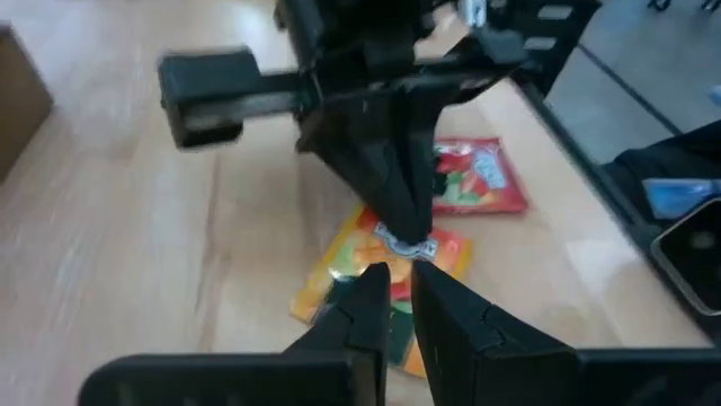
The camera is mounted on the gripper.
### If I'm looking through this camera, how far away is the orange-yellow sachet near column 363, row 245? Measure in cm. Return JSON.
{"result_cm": 18.0}

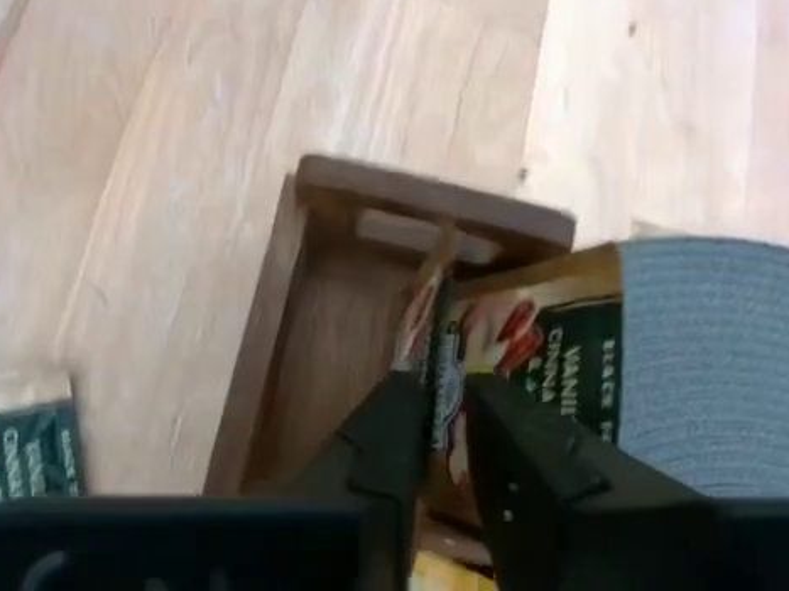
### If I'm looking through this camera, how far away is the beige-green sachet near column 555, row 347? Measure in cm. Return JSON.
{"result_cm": 12.8}

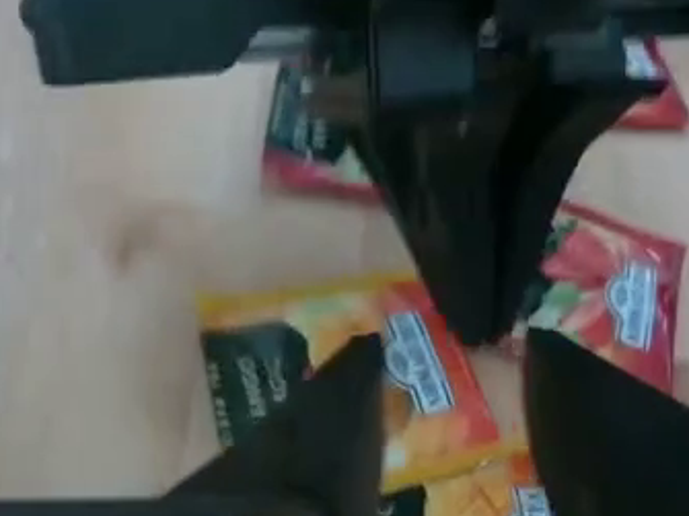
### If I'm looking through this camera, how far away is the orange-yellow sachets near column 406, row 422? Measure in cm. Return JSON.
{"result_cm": 18.2}

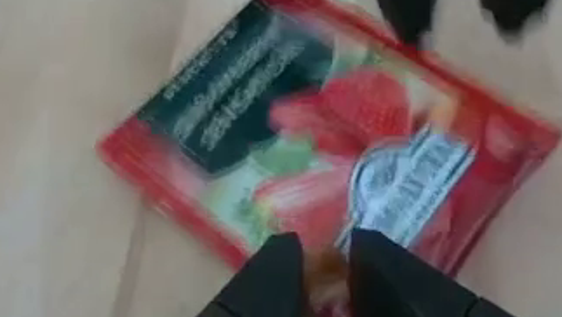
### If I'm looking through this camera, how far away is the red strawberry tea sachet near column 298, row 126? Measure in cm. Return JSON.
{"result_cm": 11.4}

